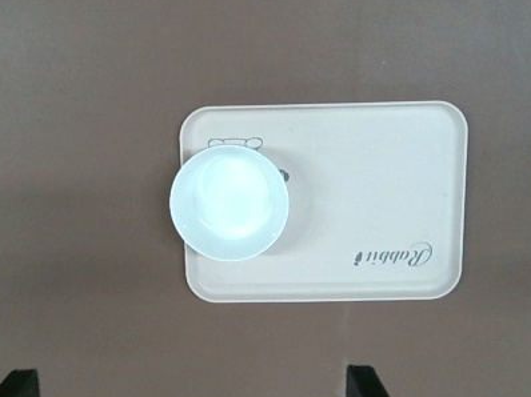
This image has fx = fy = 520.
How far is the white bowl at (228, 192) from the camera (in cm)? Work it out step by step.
True span ≈ 12.0 cm
Opposite edges: (170, 203), (288, 203)
Span in pixels = 288 - 170 = 118 px
Depth = focal length * true span / span in pixels = 520 * 12.0 / 118 = 52.9 cm
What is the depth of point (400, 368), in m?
0.596
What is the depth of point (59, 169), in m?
0.574
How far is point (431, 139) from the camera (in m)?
0.551
